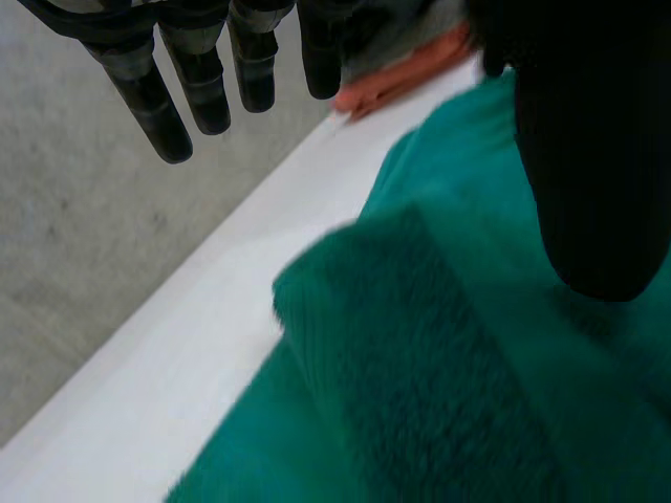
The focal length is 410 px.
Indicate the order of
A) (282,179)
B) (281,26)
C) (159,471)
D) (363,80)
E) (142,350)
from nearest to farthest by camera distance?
(159,471), (142,350), (363,80), (282,179), (281,26)

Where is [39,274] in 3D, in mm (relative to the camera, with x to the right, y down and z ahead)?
(-382, 24, 524)

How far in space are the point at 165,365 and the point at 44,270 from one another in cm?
31.2

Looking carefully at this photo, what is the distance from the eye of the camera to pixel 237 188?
0.721 metres

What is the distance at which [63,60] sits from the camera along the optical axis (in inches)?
22.35

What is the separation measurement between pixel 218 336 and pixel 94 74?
0.502 metres

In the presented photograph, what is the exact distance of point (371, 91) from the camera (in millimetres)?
530

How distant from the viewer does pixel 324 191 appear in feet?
1.391

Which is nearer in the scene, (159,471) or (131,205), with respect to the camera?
(159,471)

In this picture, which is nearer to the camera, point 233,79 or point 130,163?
point 130,163

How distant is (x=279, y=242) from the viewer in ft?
1.287

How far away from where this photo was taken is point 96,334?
558mm

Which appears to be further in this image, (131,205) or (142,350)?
(131,205)

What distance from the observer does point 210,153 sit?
694 millimetres

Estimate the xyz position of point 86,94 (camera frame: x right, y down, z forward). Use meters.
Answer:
(-0.356, -0.229, 0.581)

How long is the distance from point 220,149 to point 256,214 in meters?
0.214

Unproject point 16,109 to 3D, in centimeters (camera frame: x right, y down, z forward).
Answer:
(-41.4, -18.8, 52.8)

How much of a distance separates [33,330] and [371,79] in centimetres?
53.2

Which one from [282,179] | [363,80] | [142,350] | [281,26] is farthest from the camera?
[281,26]

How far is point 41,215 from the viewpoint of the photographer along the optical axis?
1.747 feet

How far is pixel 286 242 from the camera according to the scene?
1.233 feet

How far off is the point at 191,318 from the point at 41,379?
284mm

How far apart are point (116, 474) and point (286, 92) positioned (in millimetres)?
725
